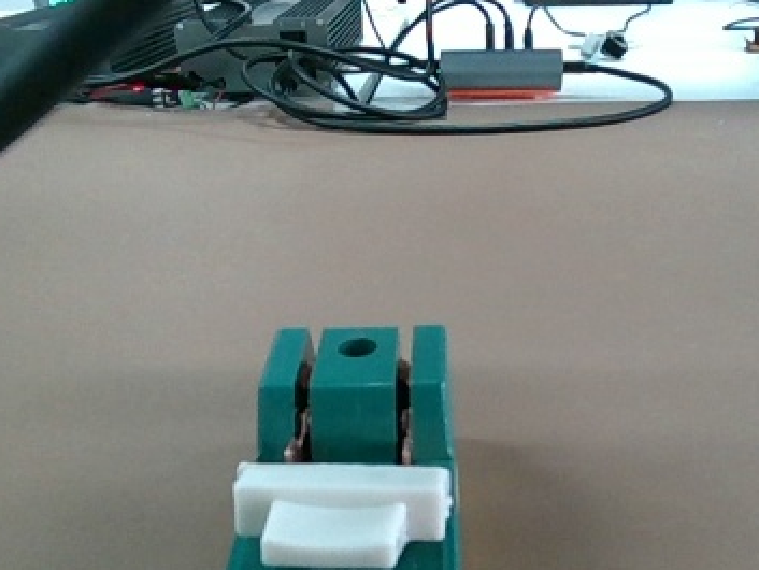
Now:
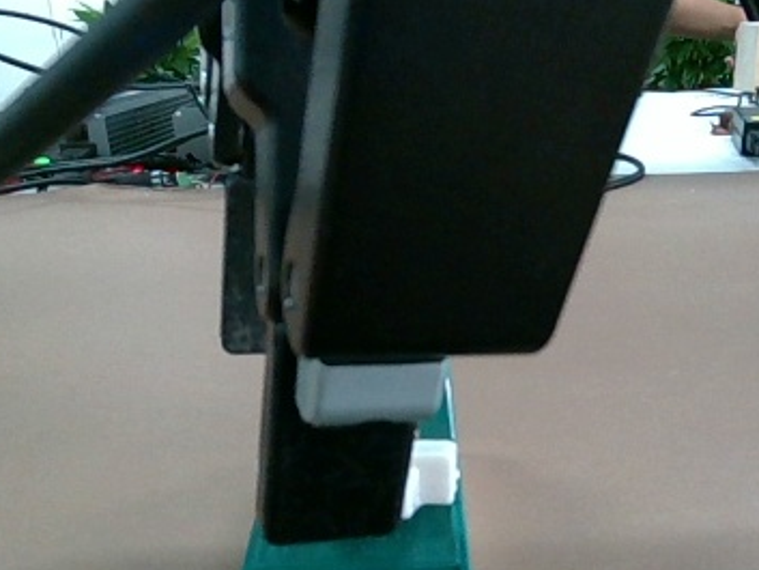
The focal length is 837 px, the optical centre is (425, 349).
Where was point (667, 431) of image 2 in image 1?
[683, 415]
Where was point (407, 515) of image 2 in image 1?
[392, 554]
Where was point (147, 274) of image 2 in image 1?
[145, 211]
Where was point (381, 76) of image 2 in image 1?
moved
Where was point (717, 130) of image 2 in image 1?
[751, 46]
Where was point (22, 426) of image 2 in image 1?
[9, 392]
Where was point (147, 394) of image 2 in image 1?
[139, 357]
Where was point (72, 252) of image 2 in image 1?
[68, 184]
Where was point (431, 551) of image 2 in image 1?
out of view
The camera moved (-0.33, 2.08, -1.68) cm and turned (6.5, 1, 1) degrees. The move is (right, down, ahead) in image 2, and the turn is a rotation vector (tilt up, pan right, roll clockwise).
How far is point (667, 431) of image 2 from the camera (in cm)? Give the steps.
Same point in image 1: (683, 415)
Lens distortion: small
With the camera's turn undone = (683, 415) rotated by (-6.5, -1, -1) degrees = (673, 507)
Parallax in y = 507 − 431 = 76 px
Pixels from centre = 507 − 349 = 158 px
Depth = (focal length × move down − pixels from centre × move ahead) / parallax = (837 × 2.08 − 158 × (-1.68)) / 76 = (1740.96 − (-265.44)) / 76 = 2006.4 / 76 = 26.4 cm
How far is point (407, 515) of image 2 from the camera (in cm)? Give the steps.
Same point in image 1: (392, 554)
Lens distortion: small
With the camera's turn undone = (392, 554) rotated by (-6.5, -1, -1) degrees = (380, 659)
Parallax in y = 659 − 515 = 144 px
Pixels from centre = 659 − 349 = 310 px
Depth = (focal length × move down − pixels from centre × move ahead) / parallax = (837 × 2.08 − 310 × (-1.68)) / 144 = (1740.96 − (-520.8)) / 144 = 2261.76 / 144 = 15.7 cm
